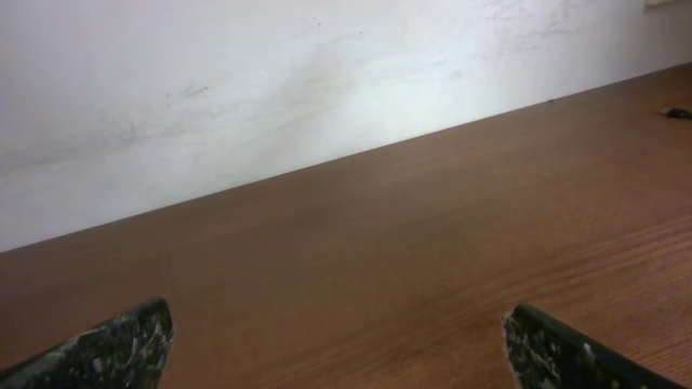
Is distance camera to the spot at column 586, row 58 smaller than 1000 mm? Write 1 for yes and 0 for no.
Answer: 1
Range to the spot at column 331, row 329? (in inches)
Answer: 12.3 in.
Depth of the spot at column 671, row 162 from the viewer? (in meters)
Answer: 0.449 m.
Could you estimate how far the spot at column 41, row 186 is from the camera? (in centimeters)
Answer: 52.9 cm.
